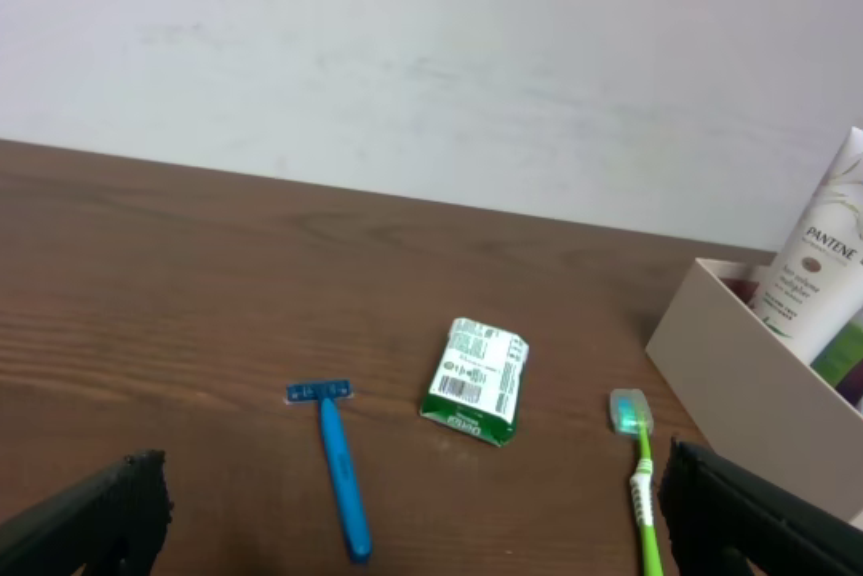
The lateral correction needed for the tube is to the right.
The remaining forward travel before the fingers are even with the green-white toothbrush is 21 centimetres.
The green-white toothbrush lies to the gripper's right.
